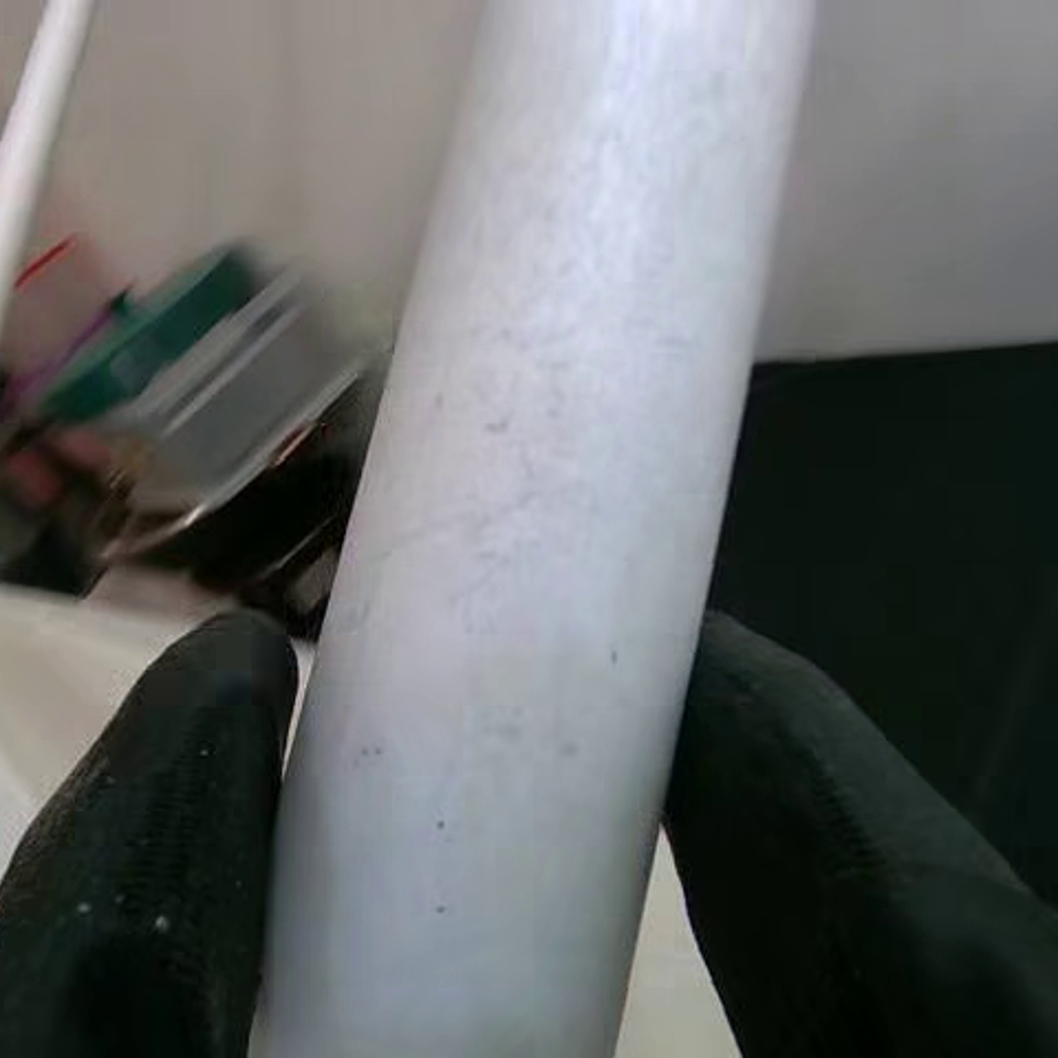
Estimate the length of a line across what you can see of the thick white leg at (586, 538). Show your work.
Physical span ≈ 3.3 cm
Edge pixels: (357, 491), (712, 564)
Span in pixels = sqrt((712 - 357)^2 + (564 - 491)^2) = 362 px
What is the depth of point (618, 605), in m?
0.075
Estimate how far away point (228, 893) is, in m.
0.066
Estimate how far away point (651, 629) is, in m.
0.076
